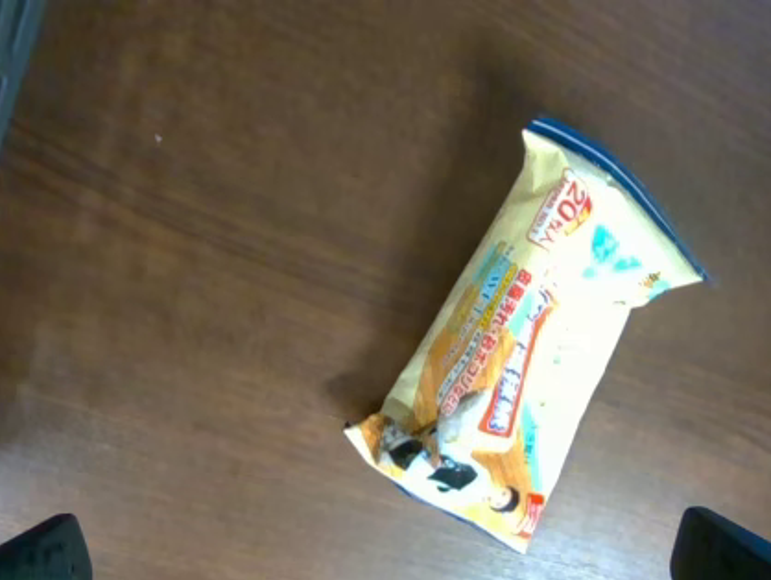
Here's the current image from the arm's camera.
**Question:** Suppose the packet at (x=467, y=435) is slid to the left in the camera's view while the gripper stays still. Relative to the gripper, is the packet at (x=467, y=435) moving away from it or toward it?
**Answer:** toward it

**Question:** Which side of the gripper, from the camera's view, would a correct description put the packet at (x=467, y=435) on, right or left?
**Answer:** right

